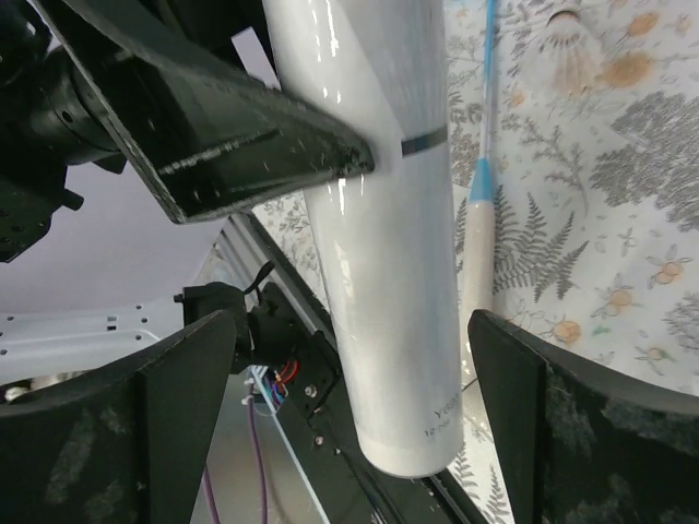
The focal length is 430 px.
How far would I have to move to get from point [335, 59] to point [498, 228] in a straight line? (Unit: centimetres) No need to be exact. It comes to 28 centimetres.
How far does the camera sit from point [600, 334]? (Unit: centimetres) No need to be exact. Somewhere near 31 centimetres.
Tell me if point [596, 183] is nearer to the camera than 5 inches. No
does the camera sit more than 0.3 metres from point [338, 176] No
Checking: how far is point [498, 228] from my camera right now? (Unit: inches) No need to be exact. 15 inches, roughly.
